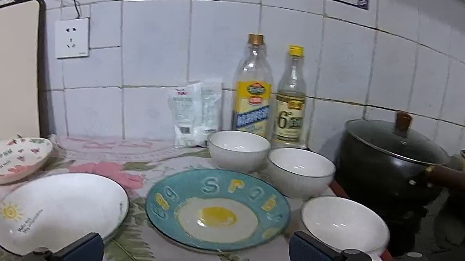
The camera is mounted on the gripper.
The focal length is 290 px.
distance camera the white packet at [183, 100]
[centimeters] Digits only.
61.3
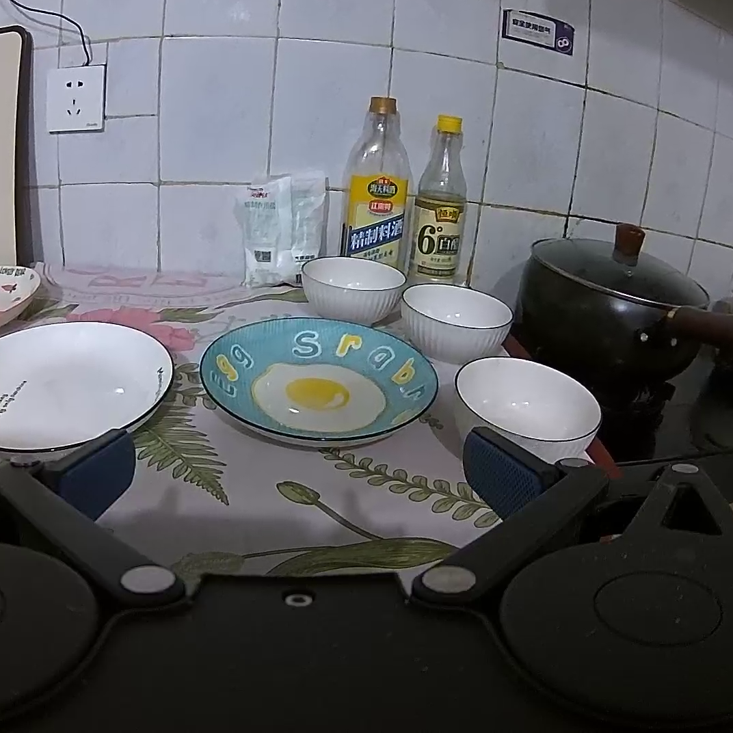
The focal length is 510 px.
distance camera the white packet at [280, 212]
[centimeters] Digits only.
65.5
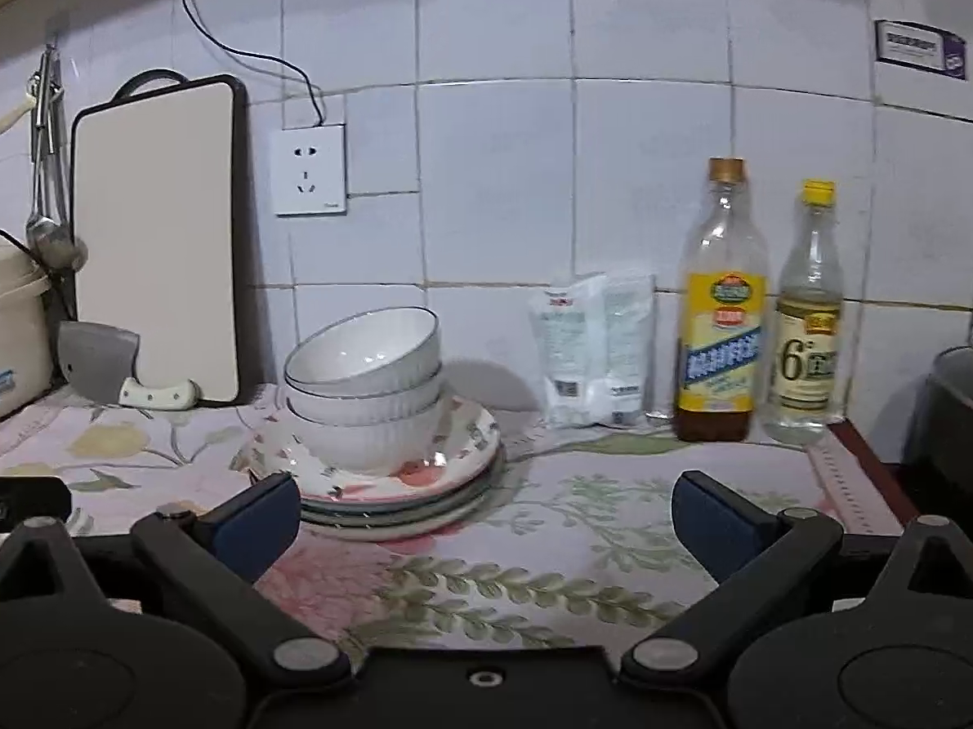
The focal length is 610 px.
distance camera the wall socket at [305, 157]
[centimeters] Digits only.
59.7
